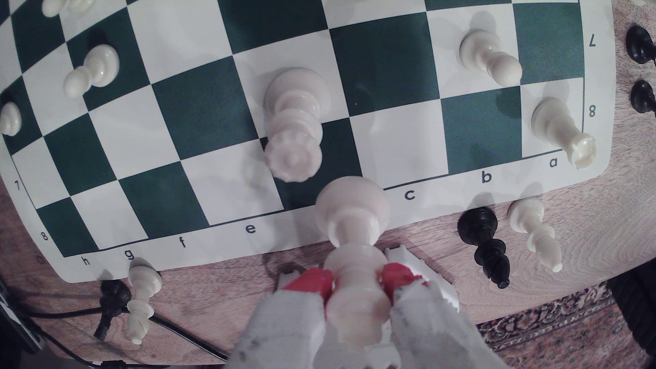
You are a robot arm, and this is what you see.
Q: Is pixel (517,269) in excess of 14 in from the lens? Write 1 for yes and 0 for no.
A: 0
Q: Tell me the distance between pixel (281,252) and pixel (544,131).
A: 5.4 in
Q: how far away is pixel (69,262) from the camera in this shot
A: 7.8 in
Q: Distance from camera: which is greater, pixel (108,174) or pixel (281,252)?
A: pixel (281,252)
